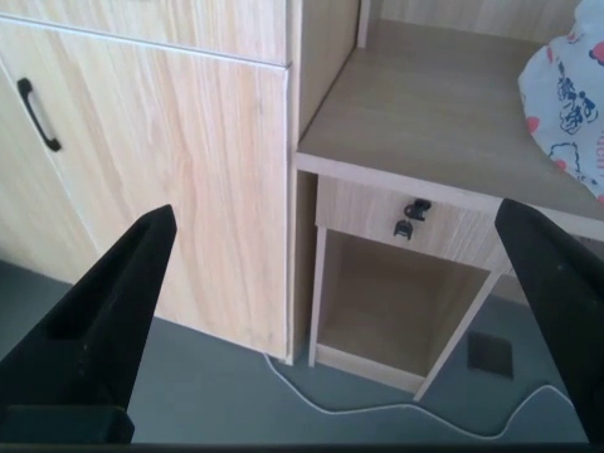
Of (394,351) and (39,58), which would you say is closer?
(39,58)

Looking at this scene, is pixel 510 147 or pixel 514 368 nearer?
pixel 510 147

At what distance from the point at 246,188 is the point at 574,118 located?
42.3 centimetres

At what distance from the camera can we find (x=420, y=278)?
41.77 inches

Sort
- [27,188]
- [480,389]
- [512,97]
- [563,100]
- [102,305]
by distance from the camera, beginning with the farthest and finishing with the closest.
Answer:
1. [480,389]
2. [27,188]
3. [512,97]
4. [563,100]
5. [102,305]

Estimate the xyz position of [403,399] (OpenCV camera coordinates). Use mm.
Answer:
(242, 415, 979)

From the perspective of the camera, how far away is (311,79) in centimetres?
52.7

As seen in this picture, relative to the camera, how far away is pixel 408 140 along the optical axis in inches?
21.86

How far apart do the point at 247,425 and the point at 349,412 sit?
0.239 meters

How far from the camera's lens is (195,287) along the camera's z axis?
2.808 ft

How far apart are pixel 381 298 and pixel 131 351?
96.8 centimetres

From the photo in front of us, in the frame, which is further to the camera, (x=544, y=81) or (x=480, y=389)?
(x=480, y=389)

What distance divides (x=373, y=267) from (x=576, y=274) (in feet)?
3.272

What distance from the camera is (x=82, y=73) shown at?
0.551m

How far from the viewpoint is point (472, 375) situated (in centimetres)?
101.1

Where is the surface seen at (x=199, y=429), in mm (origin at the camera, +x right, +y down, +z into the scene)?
(-234, 466, 927)

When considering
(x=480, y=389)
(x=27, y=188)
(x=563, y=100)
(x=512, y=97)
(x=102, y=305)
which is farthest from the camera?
(x=480, y=389)

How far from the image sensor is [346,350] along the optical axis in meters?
0.942

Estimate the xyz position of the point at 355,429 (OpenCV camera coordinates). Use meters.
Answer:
(0.122, 0.468, 0.936)

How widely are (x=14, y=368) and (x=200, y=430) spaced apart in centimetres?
97.7

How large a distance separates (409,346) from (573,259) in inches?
35.92

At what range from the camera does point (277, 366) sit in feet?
3.352

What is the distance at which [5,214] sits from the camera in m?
0.905
